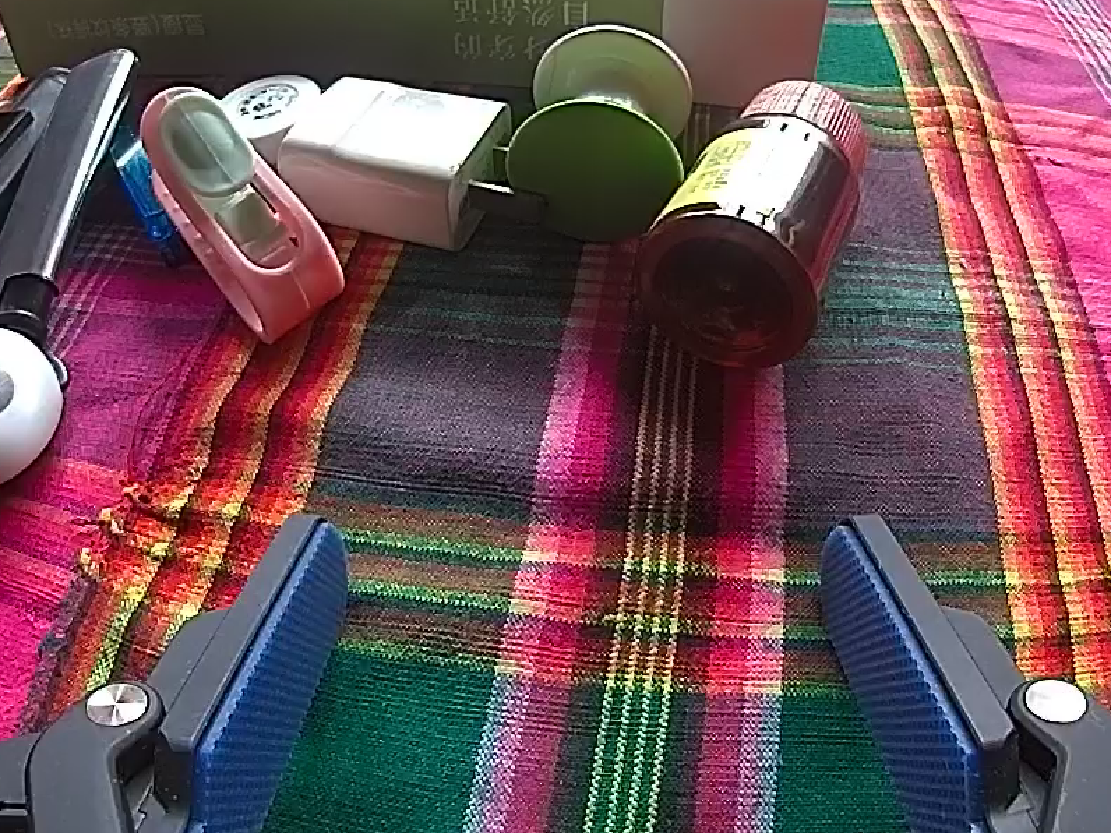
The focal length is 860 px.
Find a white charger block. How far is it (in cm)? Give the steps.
Location: (391, 159)
Opposite edges: (283, 140), (493, 179)
Span in the image = √((493 − 283)² + (179 − 140)²) = 214 px
True span ≈ 4.4 cm
Depth = focal length × true span / span in the image = 860 × 4.4 / 214 = 17.7 cm
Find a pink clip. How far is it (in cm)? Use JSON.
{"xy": [275, 292], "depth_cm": 14.4}
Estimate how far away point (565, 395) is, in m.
0.146
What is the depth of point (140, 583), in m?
0.119
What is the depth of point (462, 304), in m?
0.161
